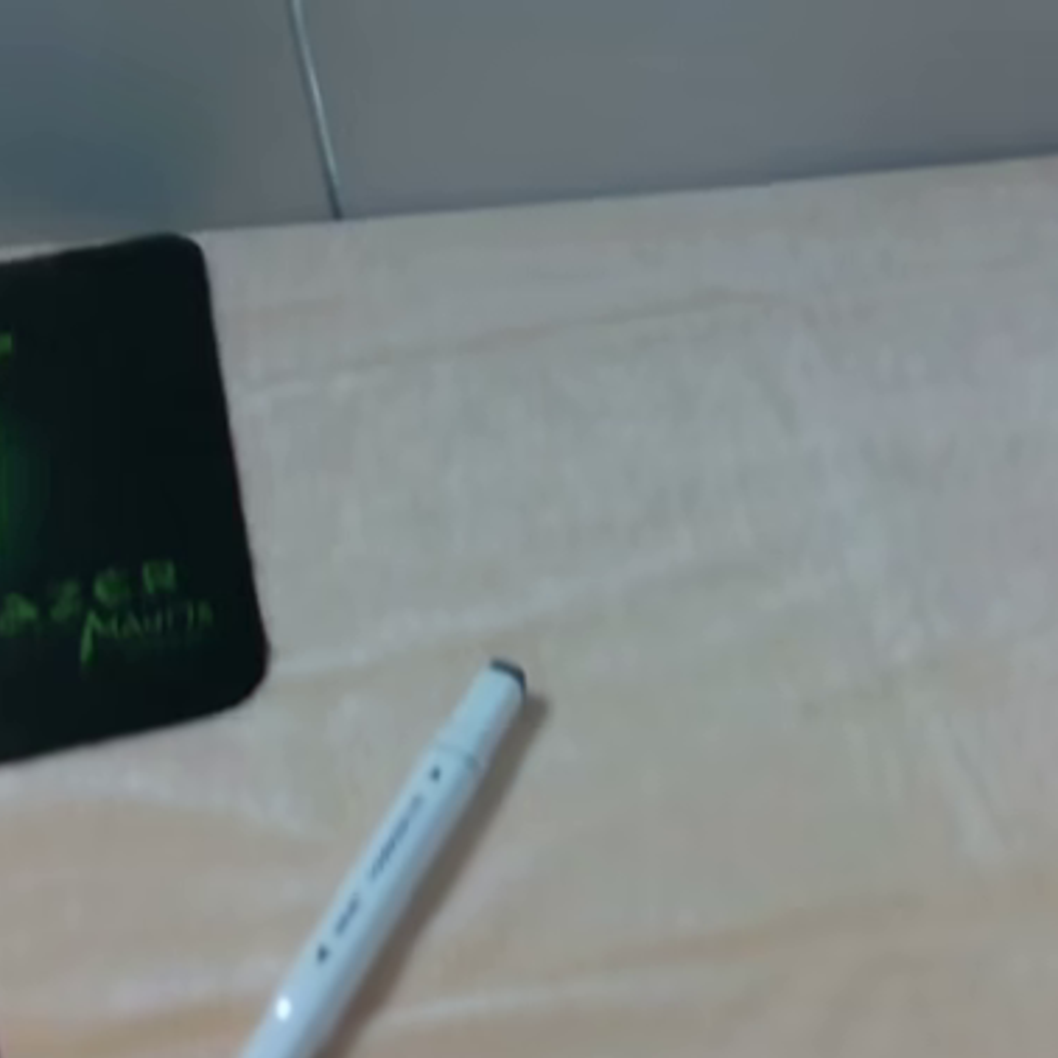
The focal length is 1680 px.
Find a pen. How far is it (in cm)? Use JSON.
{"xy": [314, 995], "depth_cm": 41.5}
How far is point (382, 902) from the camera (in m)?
0.431
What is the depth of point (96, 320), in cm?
59.5
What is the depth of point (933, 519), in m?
0.526
